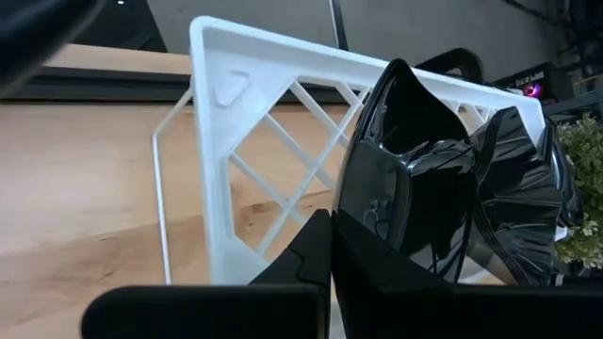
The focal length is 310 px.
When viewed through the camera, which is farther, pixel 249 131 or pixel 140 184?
pixel 140 184

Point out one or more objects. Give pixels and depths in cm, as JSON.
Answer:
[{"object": "glossy black leaf-shaped mini plate", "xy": [405, 179], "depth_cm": 13.1}]

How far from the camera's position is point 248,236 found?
27.7 cm

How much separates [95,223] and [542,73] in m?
2.53

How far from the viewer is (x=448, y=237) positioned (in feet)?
0.45

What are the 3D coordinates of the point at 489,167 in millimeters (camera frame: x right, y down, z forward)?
(122, -4, 199)

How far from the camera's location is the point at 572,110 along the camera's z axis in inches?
58.74

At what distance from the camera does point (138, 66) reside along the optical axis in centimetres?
24.1

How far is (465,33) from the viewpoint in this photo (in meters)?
2.42

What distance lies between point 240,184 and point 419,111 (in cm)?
18.8

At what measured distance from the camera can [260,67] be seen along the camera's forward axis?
0.456 feet

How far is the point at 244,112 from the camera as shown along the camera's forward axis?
5.23 inches

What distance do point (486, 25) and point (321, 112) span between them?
323.5 centimetres

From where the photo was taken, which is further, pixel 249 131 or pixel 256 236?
pixel 256 236

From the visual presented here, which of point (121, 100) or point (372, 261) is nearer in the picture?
point (372, 261)

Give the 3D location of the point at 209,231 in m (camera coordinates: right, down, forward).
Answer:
(-0.033, 0.021, 0.107)

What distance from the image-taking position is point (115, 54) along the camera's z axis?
234mm

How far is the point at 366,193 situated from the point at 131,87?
0.656ft
